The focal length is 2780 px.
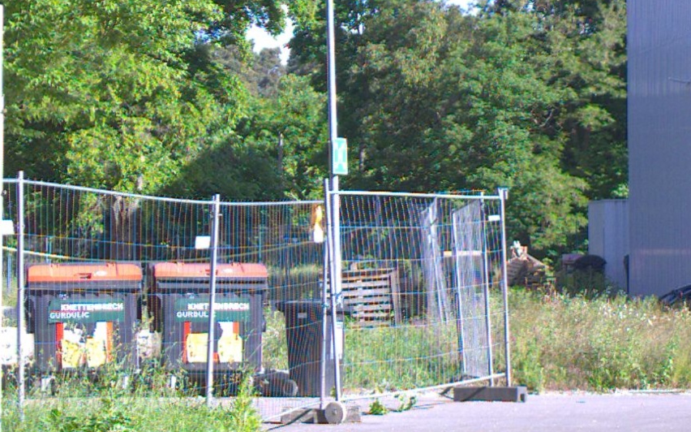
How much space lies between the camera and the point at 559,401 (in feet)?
88.6

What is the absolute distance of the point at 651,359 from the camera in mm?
31077

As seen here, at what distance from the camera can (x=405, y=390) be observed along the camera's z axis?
25525mm

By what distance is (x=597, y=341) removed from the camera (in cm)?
3137

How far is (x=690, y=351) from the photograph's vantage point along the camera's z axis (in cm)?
3096

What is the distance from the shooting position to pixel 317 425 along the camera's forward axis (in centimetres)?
2395

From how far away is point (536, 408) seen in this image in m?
25.8
